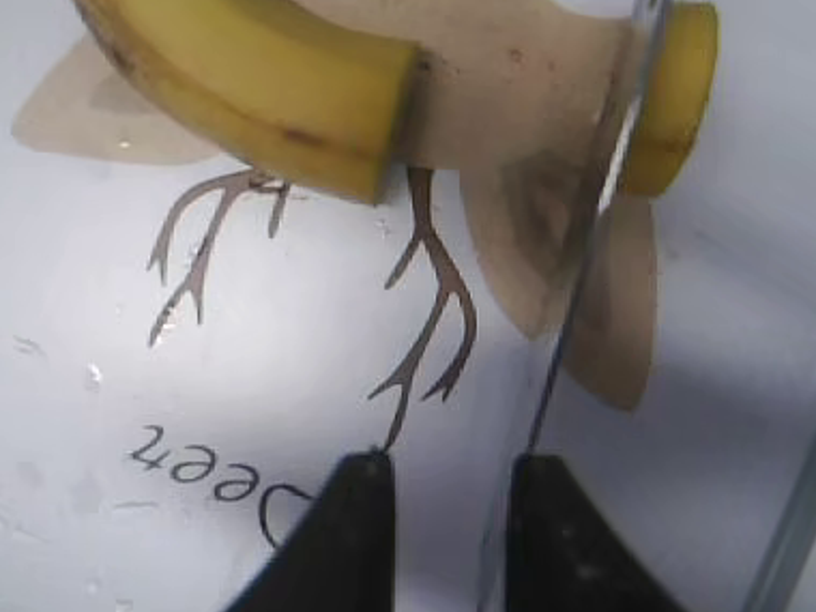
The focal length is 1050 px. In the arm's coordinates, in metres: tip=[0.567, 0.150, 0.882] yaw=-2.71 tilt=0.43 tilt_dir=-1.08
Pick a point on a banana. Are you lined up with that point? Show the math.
Banana: pixel (222, 20)
Going straight down, the gripper lands at: (453, 444)
Gap right in the picture ≈ -0.043 m
Gap up in the picture ≈ 0.079 m
Picture right, in the arm's axes = (cos(yaw), sin(yaw)) = (cos(-2.71), sin(-2.71)) = (-0.908, -0.418)
Picture up, in the arm's axes = (-sin(yaw), cos(yaw)) = (0.418, -0.908)
Move = gap right * picture right + gap up * picture up = -0.043 * (-0.908, -0.418) + 0.079 * (0.418, -0.908) = (0.072, -0.054) m
New position = tip + move = (0.567, 0.150) + (0.072, -0.054) = (0.639, 0.096) m
Distance to move = sqrt(0.072^2 + (-0.054)^2) = 0.090 m
Lined up (within 0.02 m)? 0.090 >= 0.02, so no
